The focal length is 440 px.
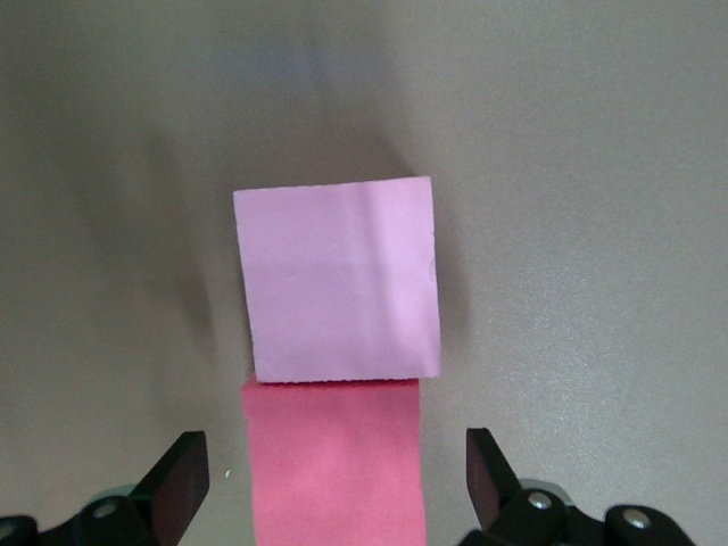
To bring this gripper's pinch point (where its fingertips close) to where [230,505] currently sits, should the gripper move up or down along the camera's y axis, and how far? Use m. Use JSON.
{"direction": "down", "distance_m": 0.058}

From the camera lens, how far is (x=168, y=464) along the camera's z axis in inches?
4.91

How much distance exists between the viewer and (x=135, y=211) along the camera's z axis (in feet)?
0.655

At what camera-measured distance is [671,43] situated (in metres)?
0.164

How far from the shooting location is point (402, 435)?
0.462ft

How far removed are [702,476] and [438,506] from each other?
0.381 ft

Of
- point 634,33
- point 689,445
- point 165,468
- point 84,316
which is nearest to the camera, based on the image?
point 165,468

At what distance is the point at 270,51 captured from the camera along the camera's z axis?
0.596ft

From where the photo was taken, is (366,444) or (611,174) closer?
(366,444)

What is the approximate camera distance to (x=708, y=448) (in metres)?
0.188

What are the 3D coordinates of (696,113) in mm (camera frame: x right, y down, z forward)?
(126, -62, 167)

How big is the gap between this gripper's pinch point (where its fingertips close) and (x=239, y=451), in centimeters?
7.8

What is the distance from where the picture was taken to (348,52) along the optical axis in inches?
7.02

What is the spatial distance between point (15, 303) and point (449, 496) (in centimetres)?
23.1

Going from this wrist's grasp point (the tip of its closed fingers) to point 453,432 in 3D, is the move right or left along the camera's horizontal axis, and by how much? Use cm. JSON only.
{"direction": "right", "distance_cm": 5.0}

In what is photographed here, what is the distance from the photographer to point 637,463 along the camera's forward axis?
0.193 meters

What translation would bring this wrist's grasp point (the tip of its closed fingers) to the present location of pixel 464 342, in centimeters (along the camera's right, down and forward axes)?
(5.4, -3.0, 3.0)

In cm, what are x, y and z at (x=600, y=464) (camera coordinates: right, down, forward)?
(10.5, 8.5, 19.6)

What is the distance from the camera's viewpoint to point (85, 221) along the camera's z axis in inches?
8.02

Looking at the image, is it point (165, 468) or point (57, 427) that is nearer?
point (165, 468)

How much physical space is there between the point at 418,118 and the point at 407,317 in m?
0.090

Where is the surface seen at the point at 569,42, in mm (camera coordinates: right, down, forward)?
(78, -90, 168)

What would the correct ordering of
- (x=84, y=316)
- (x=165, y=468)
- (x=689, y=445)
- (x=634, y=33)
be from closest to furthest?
1. (x=165, y=468)
2. (x=634, y=33)
3. (x=689, y=445)
4. (x=84, y=316)

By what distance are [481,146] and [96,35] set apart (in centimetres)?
17.2

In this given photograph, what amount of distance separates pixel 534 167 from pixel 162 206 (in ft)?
0.531

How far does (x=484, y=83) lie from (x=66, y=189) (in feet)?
0.629

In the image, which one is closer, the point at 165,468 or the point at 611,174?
the point at 165,468
